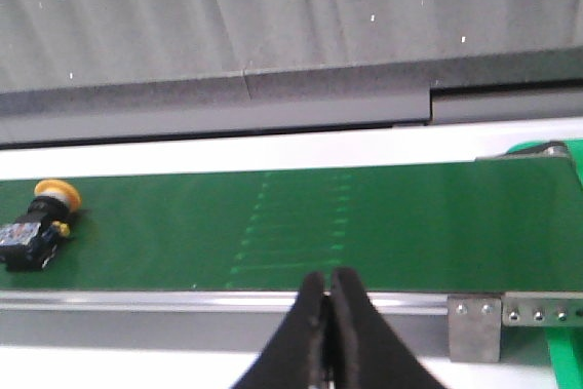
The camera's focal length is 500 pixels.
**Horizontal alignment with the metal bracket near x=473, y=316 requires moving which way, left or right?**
right

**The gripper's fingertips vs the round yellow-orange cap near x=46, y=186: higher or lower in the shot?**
lower

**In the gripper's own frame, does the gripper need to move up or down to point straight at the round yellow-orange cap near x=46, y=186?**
down

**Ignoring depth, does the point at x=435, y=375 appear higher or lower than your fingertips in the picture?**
lower

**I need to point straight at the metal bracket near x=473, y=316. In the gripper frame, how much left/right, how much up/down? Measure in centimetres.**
right 9 centimetres, down 13 centimetres

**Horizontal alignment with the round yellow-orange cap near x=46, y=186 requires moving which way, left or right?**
left

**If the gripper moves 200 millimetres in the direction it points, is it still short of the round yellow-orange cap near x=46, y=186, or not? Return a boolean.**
true

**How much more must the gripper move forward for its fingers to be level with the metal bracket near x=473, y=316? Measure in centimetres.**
~17 centimetres

